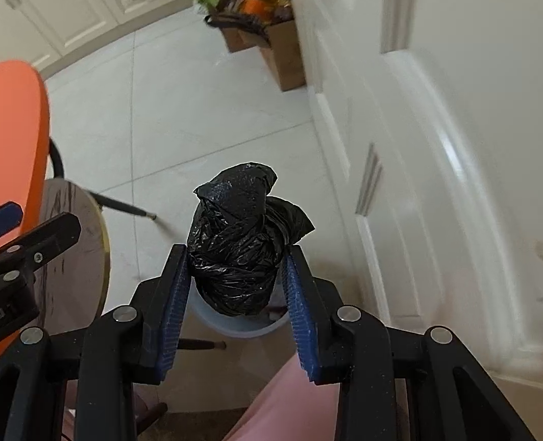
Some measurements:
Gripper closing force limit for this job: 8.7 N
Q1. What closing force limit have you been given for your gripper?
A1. My gripper's closing force limit is 8.7 N.

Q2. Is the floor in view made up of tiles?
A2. Yes, the floor is covered in pale tiles with visible grout lines.

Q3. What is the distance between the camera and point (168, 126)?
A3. approximately 1.114 meters

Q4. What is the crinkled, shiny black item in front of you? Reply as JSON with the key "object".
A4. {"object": "crumpled plastic bag"}

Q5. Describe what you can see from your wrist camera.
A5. A crumpled black plastic bag is at the tips of my black gripper fingers, with a round, light-coloured container below it. The floor is pale tile, and a white panelled surface runs along the right side. Part of an orange object is at the left edge, and a brown box-like item is near the top.

